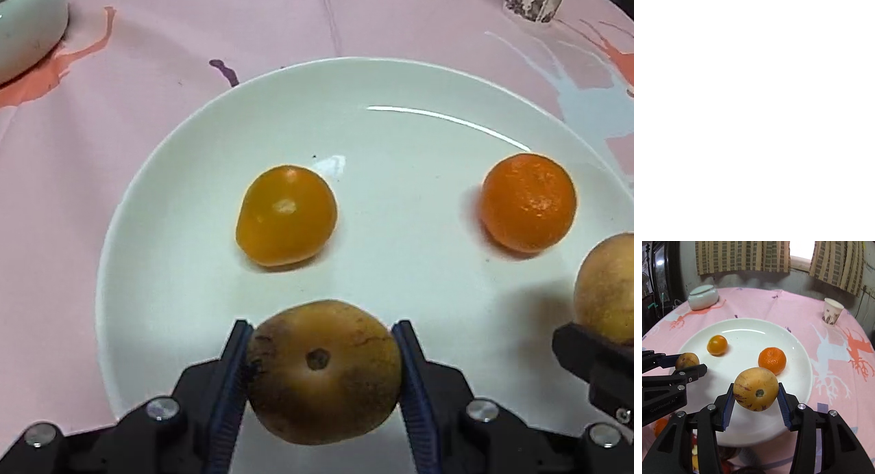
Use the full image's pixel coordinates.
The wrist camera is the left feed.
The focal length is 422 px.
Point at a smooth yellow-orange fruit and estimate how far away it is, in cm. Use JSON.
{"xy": [284, 215], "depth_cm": 15.9}
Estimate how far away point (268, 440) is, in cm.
13.6
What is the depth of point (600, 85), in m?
0.29
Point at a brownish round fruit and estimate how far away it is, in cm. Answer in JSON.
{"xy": [326, 371], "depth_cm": 9.6}
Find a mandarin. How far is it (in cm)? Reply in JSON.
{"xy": [527, 202], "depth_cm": 16.7}
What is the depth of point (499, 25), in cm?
33.3
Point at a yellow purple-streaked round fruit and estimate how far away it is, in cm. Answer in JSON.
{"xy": [621, 295], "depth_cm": 10.4}
